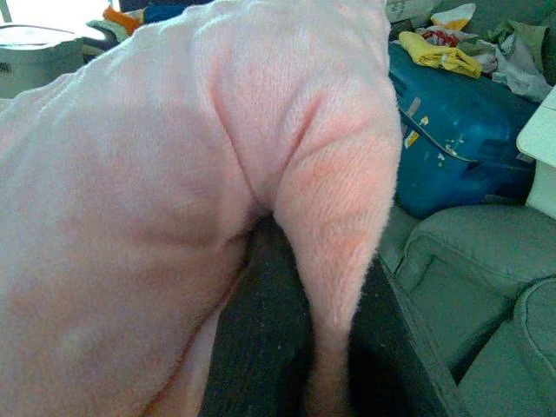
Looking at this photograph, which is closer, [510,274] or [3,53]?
[510,274]

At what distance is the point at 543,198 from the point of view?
65.5 cm

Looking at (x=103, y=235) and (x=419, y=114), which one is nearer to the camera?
(x=103, y=235)

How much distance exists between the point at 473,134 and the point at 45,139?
0.75 m

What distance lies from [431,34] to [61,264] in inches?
58.37

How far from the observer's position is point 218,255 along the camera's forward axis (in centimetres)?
8.4

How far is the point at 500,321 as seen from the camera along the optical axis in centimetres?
59.4

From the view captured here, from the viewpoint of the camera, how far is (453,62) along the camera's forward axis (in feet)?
2.77

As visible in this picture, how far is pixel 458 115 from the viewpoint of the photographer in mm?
706

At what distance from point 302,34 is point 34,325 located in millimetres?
87

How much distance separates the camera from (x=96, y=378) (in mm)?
69

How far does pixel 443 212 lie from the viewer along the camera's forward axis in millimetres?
701

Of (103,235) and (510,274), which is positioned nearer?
(103,235)

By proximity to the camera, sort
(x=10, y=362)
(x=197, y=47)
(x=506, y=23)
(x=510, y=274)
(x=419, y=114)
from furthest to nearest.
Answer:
1. (x=506, y=23)
2. (x=419, y=114)
3. (x=510, y=274)
4. (x=197, y=47)
5. (x=10, y=362)

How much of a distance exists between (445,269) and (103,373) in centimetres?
72.0

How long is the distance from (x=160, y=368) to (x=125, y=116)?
6.0 cm

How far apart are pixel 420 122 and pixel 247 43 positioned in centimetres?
79.1

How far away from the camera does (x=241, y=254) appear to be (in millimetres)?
86

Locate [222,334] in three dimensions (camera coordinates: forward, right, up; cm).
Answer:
(6.1, -1.0, -2.2)

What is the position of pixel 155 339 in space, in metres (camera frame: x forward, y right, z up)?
(0.075, -0.027, -0.028)

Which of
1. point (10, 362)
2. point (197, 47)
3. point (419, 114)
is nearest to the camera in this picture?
point (10, 362)

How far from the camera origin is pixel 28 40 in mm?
1213

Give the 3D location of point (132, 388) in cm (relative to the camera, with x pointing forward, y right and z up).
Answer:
(7.1, -3.0, -3.7)
